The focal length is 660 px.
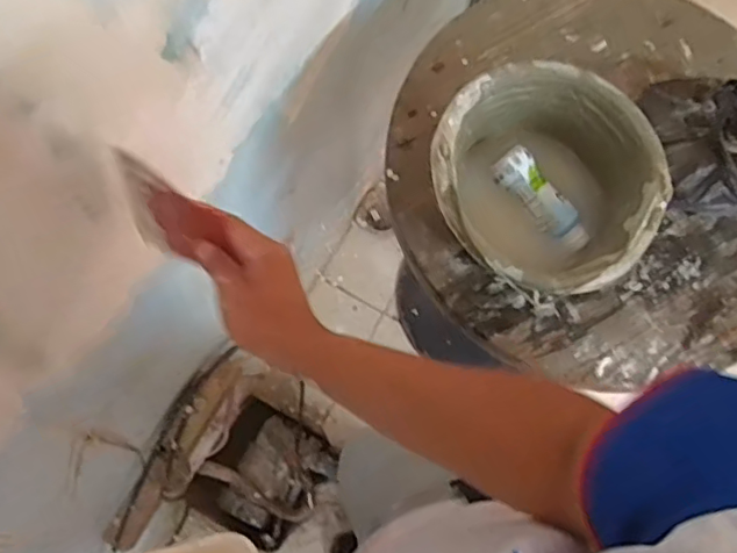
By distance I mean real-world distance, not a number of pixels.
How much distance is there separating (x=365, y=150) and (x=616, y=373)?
723 mm

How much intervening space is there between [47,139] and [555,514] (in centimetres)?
43.7

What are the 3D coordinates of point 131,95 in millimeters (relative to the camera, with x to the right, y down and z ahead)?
(-187, -143, 520)

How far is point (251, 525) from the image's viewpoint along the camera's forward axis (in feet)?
4.671

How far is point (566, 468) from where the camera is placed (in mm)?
446

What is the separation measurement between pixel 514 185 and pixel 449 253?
0.118 metres

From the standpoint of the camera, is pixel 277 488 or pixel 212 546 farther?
pixel 277 488

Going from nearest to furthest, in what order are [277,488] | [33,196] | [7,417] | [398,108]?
[33,196] < [7,417] < [398,108] < [277,488]

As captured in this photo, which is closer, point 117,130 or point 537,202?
point 117,130

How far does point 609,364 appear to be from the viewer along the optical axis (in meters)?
0.797

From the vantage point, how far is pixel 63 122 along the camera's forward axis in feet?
1.511

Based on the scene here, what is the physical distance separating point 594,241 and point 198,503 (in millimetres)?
1068

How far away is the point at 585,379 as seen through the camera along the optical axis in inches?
31.12

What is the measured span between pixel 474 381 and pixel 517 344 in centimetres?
34.7

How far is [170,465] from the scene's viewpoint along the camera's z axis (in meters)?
1.070

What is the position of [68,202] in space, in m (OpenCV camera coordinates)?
(-0.238, -0.059, 0.521)

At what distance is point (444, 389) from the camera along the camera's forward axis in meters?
0.480

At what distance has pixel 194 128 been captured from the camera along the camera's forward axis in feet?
2.132

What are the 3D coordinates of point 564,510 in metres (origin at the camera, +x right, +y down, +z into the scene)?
(0.134, 0.160, 0.448)

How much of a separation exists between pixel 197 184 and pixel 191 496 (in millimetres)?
955

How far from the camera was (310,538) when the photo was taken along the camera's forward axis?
140.4cm

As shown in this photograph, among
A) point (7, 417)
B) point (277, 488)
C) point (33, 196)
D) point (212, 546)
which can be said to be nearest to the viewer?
point (212, 546)

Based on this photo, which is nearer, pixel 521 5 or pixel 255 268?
pixel 255 268
